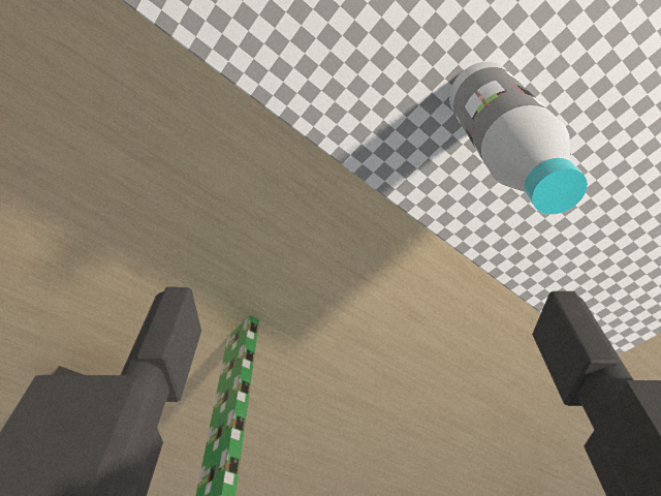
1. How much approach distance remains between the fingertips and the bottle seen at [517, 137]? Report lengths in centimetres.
17.8 cm
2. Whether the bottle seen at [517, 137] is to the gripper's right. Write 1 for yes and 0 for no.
1
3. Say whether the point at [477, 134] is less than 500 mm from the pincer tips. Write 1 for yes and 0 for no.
1
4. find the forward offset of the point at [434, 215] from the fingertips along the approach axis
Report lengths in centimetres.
30.0 cm
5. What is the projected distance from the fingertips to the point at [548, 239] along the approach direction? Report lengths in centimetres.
30.4 cm
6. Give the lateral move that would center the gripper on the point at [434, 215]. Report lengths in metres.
right: 0.094 m
